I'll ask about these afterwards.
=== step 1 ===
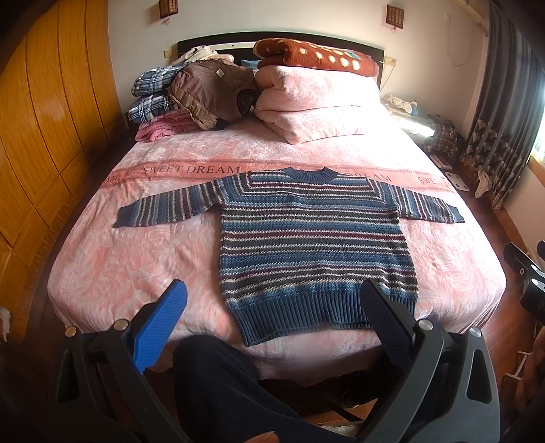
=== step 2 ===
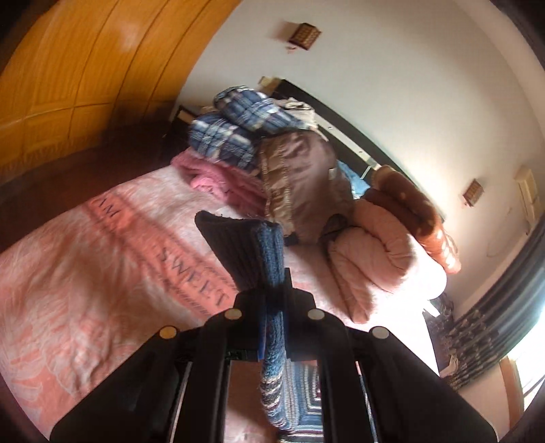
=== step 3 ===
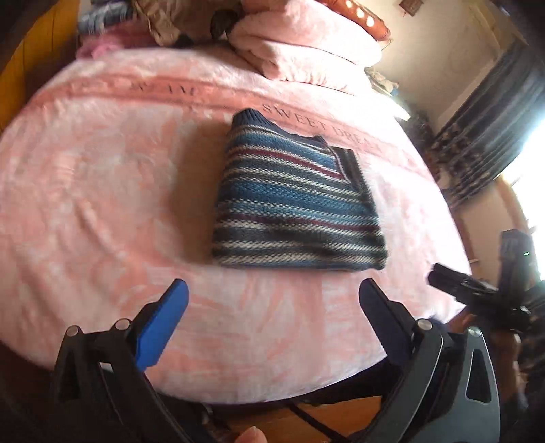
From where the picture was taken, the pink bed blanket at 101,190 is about 225 millimetres away.
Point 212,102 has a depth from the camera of 406 millimetres.
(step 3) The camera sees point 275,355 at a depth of 216 millimetres.
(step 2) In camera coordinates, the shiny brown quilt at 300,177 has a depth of 667 millimetres.
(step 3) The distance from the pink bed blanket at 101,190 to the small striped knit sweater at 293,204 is 278 millimetres.
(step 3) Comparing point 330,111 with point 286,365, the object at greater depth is point 330,111.
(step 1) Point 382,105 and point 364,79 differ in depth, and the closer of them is point 364,79.
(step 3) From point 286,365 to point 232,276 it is 132 millimetres.
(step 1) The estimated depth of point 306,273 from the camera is 456 millimetres.
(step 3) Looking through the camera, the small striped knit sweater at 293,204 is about 269 millimetres away.
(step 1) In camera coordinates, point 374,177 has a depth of 751 millimetres.
